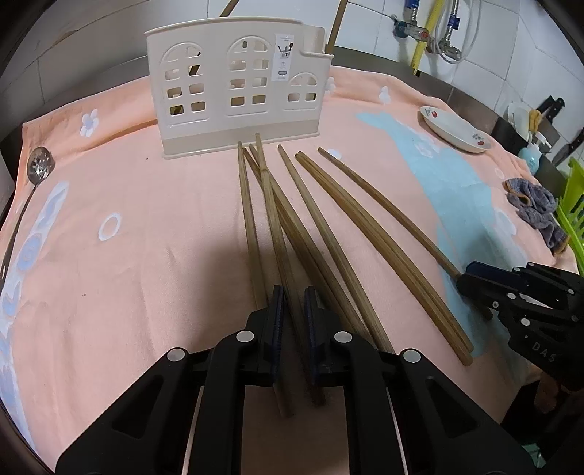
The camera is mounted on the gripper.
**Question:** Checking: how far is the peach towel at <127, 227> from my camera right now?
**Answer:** 14.4 centimeters

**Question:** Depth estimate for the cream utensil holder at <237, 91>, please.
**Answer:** 18.0 centimeters

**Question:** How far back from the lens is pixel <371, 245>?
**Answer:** 15.9 centimeters

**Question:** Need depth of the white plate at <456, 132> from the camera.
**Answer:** 39.1 centimeters

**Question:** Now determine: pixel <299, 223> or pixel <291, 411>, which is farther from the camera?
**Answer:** Pixel <299, 223>

